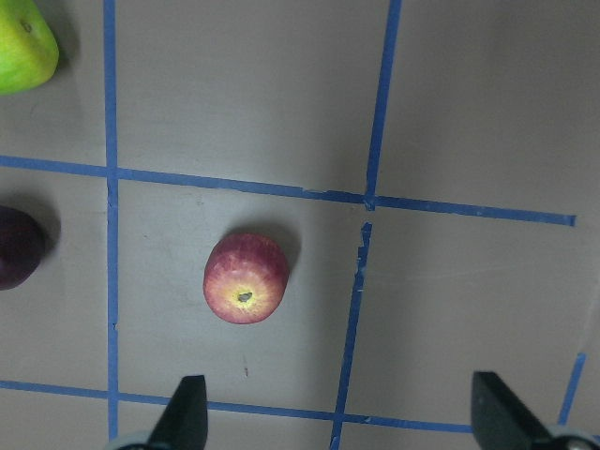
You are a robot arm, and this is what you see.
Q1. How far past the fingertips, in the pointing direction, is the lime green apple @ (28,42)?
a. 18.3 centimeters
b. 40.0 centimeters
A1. a

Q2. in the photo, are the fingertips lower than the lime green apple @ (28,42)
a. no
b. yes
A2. b

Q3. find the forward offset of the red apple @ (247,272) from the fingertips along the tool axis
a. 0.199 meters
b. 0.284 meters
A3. a

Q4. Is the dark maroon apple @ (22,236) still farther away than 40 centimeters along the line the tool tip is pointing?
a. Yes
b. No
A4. b

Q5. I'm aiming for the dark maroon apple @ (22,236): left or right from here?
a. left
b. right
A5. a

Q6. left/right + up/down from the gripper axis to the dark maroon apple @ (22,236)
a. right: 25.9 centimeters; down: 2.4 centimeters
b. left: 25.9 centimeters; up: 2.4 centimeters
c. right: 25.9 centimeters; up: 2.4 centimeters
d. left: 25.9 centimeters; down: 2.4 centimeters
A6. b

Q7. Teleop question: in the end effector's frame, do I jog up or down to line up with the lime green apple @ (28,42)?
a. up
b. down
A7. a

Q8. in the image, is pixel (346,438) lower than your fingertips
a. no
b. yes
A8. b

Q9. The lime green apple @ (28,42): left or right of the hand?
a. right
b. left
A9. b

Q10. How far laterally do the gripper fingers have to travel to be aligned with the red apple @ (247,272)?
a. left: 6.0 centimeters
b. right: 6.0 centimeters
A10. a

